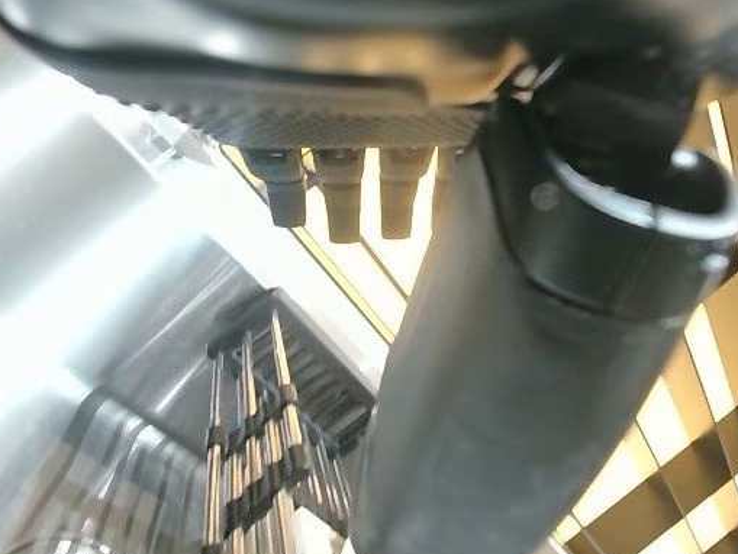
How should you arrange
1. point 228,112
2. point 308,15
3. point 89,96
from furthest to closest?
point 89,96, point 228,112, point 308,15

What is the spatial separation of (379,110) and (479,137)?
0.016 m

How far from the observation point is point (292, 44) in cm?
5.2

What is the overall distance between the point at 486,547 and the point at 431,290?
0.052 m

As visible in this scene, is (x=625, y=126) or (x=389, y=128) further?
(x=389, y=128)

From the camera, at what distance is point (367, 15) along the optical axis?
48 millimetres

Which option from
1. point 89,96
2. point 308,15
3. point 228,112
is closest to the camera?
point 308,15

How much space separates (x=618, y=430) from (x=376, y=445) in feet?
0.146

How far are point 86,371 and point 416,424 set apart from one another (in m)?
0.471

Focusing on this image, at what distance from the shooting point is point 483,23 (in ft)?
0.158

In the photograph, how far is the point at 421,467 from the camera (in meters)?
0.076

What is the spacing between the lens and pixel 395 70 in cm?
5.5

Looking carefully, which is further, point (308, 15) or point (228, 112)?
point (228, 112)

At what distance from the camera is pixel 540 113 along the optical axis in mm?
55

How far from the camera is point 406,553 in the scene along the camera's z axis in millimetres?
90

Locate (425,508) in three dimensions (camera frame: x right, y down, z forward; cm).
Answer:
(1.1, 4.3, 8.2)

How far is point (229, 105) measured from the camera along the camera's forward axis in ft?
0.219

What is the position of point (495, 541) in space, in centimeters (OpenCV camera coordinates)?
(2.3, 4.8, 8.0)

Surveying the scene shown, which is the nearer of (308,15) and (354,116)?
(308,15)

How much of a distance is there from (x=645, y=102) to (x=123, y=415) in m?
0.516

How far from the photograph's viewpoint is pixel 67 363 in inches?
17.27

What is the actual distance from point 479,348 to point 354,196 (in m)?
0.084

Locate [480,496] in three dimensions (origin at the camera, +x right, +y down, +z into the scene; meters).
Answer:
(0.019, 0.037, 0.075)
